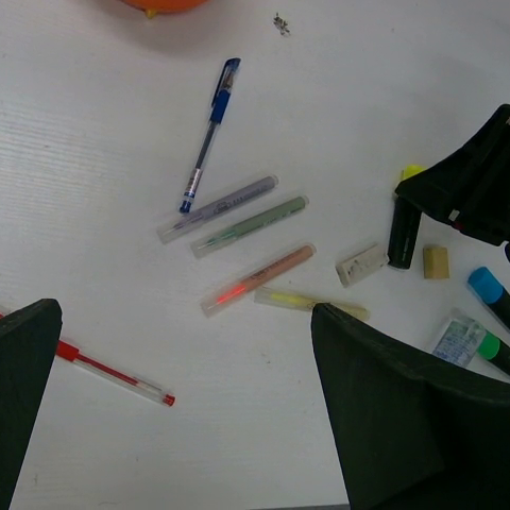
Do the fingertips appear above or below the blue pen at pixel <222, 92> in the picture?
below
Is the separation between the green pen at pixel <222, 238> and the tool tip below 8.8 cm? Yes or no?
no
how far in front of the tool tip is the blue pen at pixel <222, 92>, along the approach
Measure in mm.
256
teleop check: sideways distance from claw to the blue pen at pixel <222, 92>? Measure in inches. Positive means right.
+1.0
